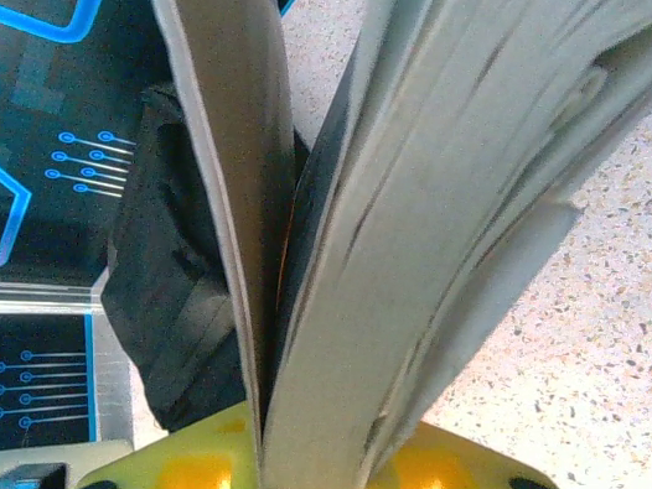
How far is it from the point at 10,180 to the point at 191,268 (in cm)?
40.9

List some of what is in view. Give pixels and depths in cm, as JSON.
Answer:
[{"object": "book", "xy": [425, 193], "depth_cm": 5.2}]

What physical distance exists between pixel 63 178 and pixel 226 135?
65.5 centimetres

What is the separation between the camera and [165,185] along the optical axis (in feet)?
1.18

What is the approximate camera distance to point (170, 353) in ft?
1.25

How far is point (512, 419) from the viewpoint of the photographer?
0.24 metres

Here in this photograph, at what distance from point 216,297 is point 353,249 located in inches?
11.56

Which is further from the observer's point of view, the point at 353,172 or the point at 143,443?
the point at 143,443

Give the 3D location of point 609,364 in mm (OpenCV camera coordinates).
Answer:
(123, 52, 215)

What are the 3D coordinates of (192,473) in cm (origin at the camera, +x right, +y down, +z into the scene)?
(-2.0, 3.4, 7.0)

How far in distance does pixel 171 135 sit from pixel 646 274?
30.6cm

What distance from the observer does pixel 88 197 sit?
0.66 metres

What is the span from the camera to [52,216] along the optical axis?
2.215 feet

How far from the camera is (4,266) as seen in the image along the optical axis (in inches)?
29.97

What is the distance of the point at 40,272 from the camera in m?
0.80

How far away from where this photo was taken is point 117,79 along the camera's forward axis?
19.80 inches

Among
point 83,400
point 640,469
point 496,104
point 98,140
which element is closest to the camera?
point 496,104

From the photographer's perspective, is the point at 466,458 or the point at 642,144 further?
the point at 642,144
